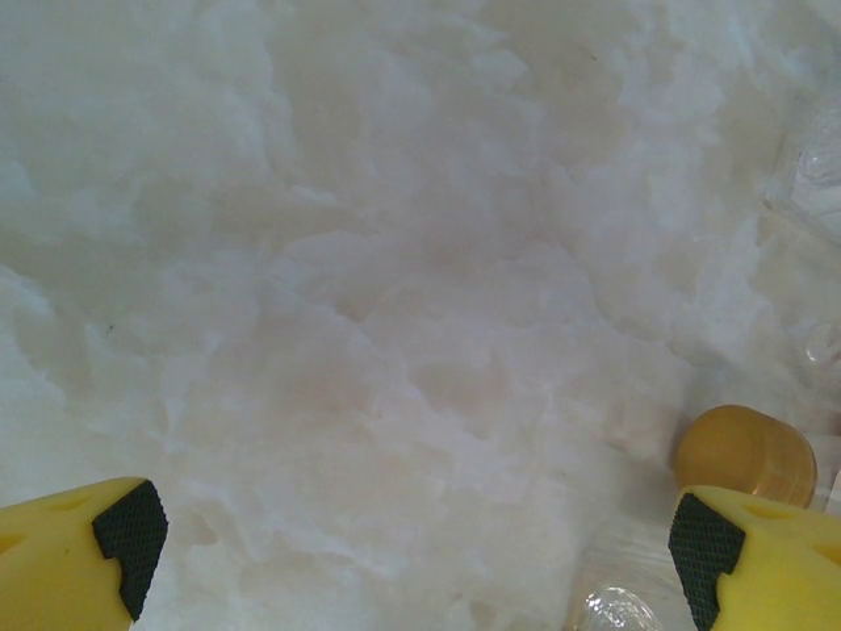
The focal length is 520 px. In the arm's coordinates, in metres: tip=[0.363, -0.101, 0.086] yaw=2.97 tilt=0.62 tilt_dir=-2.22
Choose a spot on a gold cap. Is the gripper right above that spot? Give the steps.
Gold cap: at (737, 447)
Where the gripper would land: (342, 448)
Error right in the picture ≈ 0.123 m
Error up in the picture ≈ 0.000 m
Picture right, in the arm's axes = (cos(yaw), sin(yaw)) = (cos(2.97), sin(2.97)) = (-0.985, 0.171)
Picture up, in the arm's axes = (-sin(yaw), cos(yaw)) = (-0.171, -0.985)
Move = error right * picture right + error up * picture up = 0.123 * (-0.985, 0.171) + 0.000 * (-0.171, -0.985) = (-0.121, 0.021) m
New position = tip + move = (0.363, -0.101) + (-0.121, 0.021) = (0.242, -0.080) m
Distance to move = sqrt((-0.121)^2 + 0.021^2) = 0.123 m
Lined up (within 0.02 m)? 0.123 >= 0.02, so no
